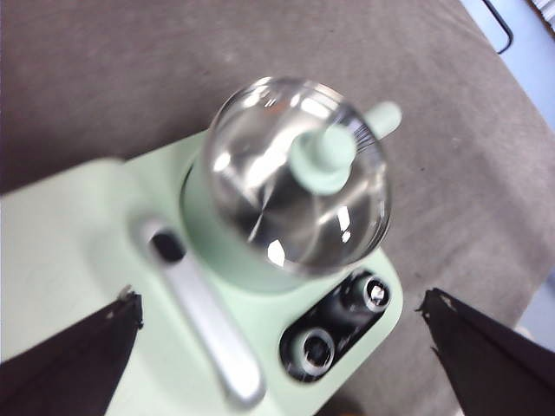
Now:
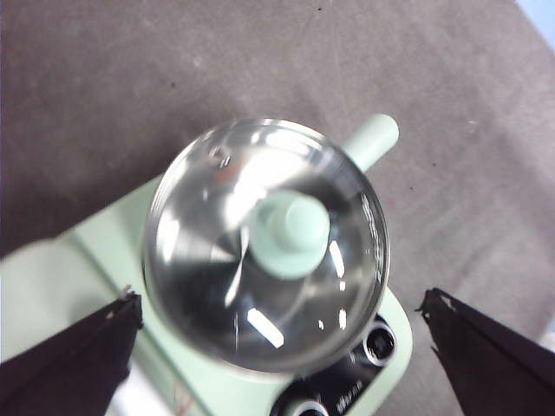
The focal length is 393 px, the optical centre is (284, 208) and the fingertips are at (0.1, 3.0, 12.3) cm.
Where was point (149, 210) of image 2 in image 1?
[210, 127]
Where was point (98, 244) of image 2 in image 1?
[149, 178]
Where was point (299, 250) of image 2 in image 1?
[330, 166]
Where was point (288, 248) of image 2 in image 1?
[321, 164]
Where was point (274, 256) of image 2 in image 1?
[309, 172]
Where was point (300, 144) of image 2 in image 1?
[327, 110]
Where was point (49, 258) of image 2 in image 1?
[116, 177]
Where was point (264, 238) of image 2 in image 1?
[302, 157]
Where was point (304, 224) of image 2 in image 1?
[337, 143]
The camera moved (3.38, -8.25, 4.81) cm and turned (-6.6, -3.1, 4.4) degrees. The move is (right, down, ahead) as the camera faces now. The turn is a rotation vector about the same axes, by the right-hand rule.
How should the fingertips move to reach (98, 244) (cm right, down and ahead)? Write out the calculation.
Match in image 1: (149, 178)
Lens distortion: small
With the camera's turn undone = (149, 178) rotated by (6.6, 3.1, -4.4) degrees = (167, 142)
Disparity in y = 142 - 244 = -102 px
Pixels from centre = 142 - 208 = -66 px
Depth = (focal length * move down - pixels from centre * move ahead) / disparity = (393 * (-8.25) - (-66) * 4.81) / (-102) = (-3242.25 - (-317.46)) / (-102) = -2924.79 / (-102) = 28.7 cm
Right of the camera = (x - centre x) * depth / focal length = (98 - 284) * 28.7 / 393 = -13.6 cm
Down from the camera = (y - centre y) * depth / focal length = (244 - 208) * 28.7 / 393 = 2.6 cm
From the fingertips = (right, down, depth) - fingertips = (-13.6, 2.6, 28.7) - (0.1, 3.0, 12.3) = (-13.7, -0.4, 16.4) cm
Would the fingertips close on that exact spot? no
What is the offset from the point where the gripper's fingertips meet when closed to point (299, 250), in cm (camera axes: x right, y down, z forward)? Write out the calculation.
Match in image 1: (330, 166)
Lens distortion: small
With the camera's turn undone = (330, 166) rotated by (6.6, 3.1, -4.4) degrees = (348, 115)
Disparity in y = 115 - 250 = -135 px
Pixels from centre = 115 - 208 = -93 px
Depth = (focal length * move down - pixels from centre * move ahead) / disparity = (393 * (-8.25) - (-93) * 4.81) / (-135) = (-3242.25 - (-447.33)) / (-135) = -2794.92 / (-135) = 20.7 cm
Right of the camera = (x - centre x) * depth / focal length = (299 - 284) * 20.7 / 393 = 0.8 cm
Down from the camera = (y - centre y) * depth / focal length = (250 - 208) * 20.7 / 393 = 2.2 cm
From the fingertips = (right, down, depth) - fingertips = (0.8, 2.2, 20.7) - (0.1, 3.0, 12.3) = (0.7, -0.8, 8.4) cm
Would the fingertips close on that exact spot? no
